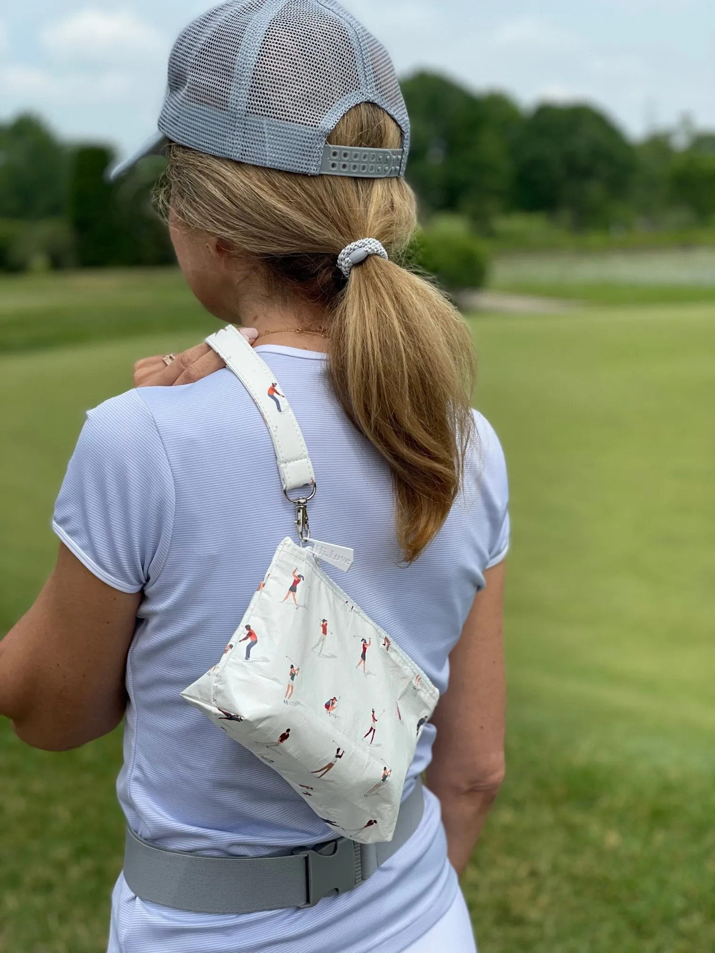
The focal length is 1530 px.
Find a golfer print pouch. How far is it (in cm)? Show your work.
Position in the image: (316, 662)
Edge pixels: (231, 331), (361, 842)
Size in the image = √((361 - 231)² + (842 - 331)²) = 527 px
Physical size ≈ 41.1 cm
Distance = focal length × physical size / size in the image = 1530 × 41.1 / 527 = 119.3 cm
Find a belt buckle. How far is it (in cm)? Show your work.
Position in the image: (330, 870)
Edge pixels: (301, 908), (348, 840)
Size in the image = √((348 - 301)² + (908 - 840)²) = 83 px
Physical size ≈ 7.0 cm
Distance = focal length × physical size / size in the image = 1530 × 7.0 / 83 = 129.0 cm
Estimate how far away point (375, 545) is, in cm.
125.2
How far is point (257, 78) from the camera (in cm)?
123.8
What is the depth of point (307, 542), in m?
1.203
